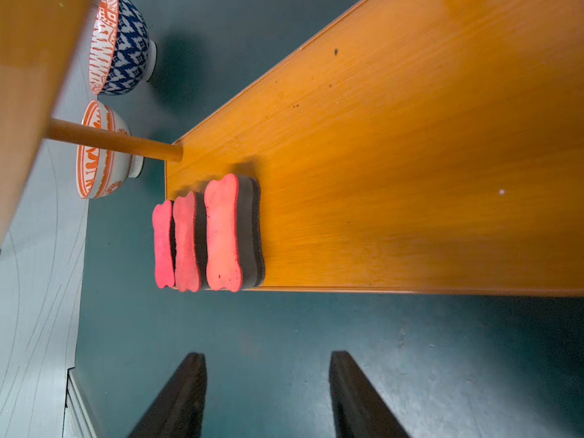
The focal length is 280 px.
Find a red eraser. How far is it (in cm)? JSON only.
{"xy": [163, 210], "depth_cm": 24.3}
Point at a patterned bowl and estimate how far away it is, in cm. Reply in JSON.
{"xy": [122, 46], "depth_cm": 30.6}
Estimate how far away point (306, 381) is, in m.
0.163
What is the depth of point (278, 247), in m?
0.172
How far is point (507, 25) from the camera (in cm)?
10.5
